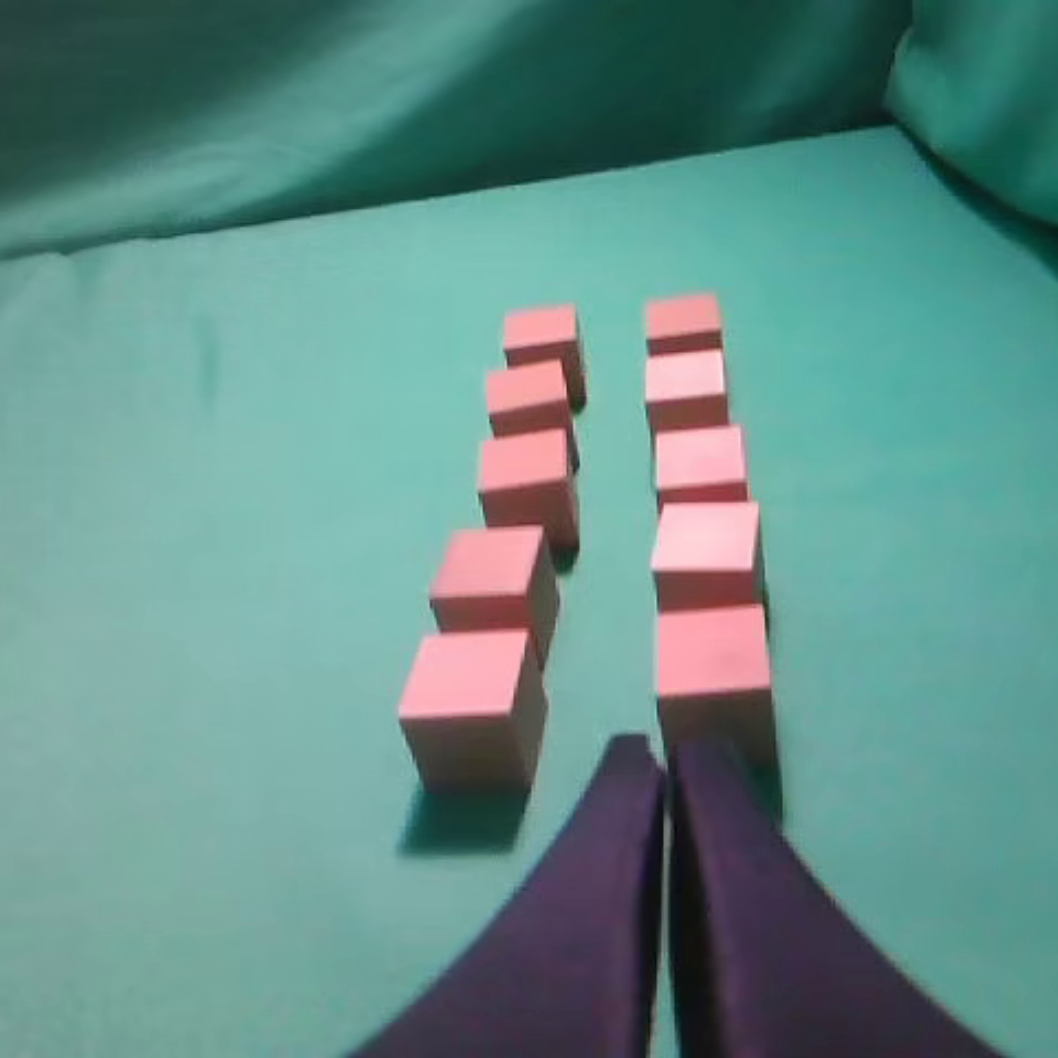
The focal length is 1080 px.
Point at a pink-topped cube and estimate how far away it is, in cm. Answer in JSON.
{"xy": [494, 583], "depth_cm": 31.8}
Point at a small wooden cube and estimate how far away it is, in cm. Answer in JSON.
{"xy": [523, 472], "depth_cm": 36.6}
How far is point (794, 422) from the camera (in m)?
0.42
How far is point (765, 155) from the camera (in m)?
0.67
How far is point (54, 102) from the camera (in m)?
0.66
